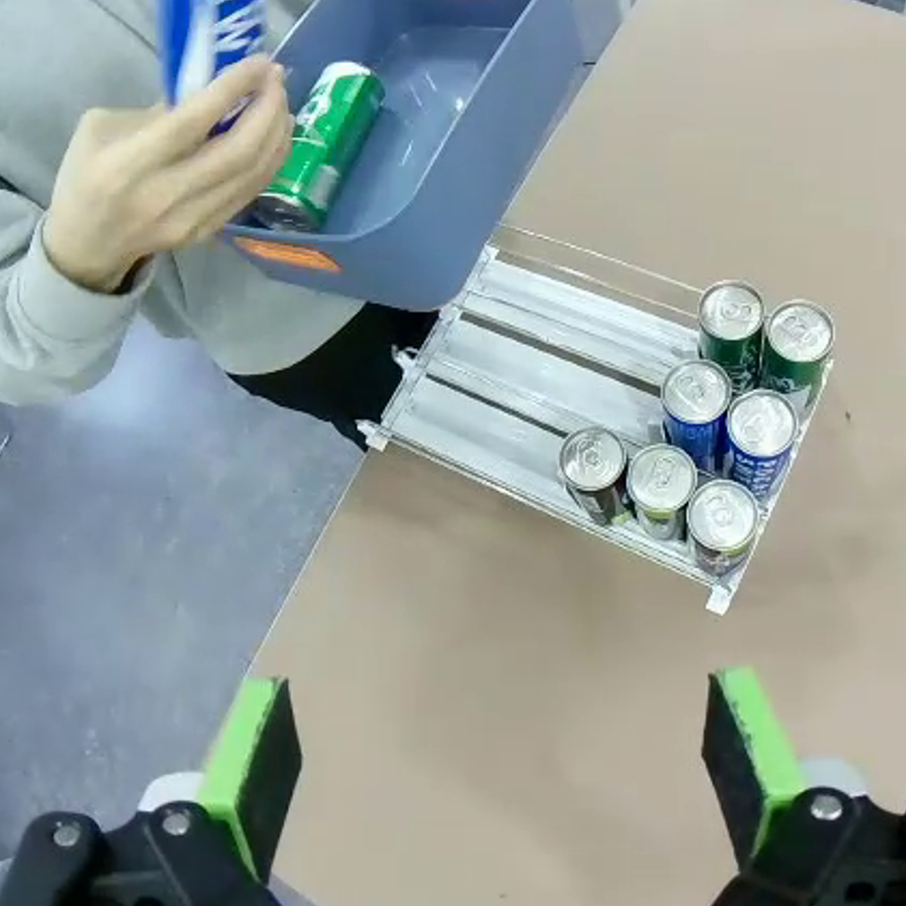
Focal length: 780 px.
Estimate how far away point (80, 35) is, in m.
0.467
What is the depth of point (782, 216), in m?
0.737
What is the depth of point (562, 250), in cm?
78.2
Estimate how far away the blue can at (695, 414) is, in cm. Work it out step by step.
Actual size ≈ 4.2 cm
Opposite edges: (665, 411), (723, 418)
Size in the image = √((723 - 665)² + (418 - 411)²) = 58 px
Depth = focal length · actual size / size in the image = 780 · 4.2 / 58 = 56.5 cm
